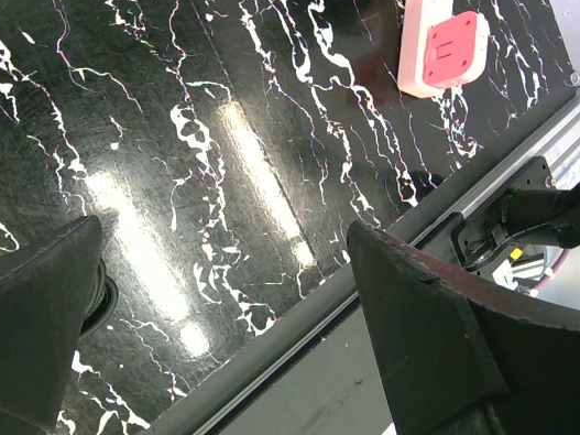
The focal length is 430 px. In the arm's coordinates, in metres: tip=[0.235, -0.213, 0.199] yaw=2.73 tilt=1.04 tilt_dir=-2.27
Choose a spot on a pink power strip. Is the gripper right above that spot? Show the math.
Pink power strip: pixel (442, 49)
Spot straight below the gripper: (115, 223)
Offset right in the image ≈ 0.293 m
Offset up in the image ≈ 0.171 m
Image right, in the arm's axes = (cos(yaw), sin(yaw)) = (cos(2.73), sin(2.73)) = (-0.916, 0.400)
Image up, in the arm's axes = (-sin(yaw), cos(yaw)) = (-0.400, -0.916)
Move = offset right · image right + offset up · image up = 0.293 · (-0.916, 0.400) + 0.171 · (-0.400, -0.916) = (-0.337, -0.039) m
New position = tip + move = (0.235, -0.213) + (-0.337, -0.039) = (-0.102, -0.252) m
Distance to move = √((-0.337)² + (-0.039)²) = 0.339 m
Lined up (within 0.02 m)? 0.339 ≥ 0.02, so no
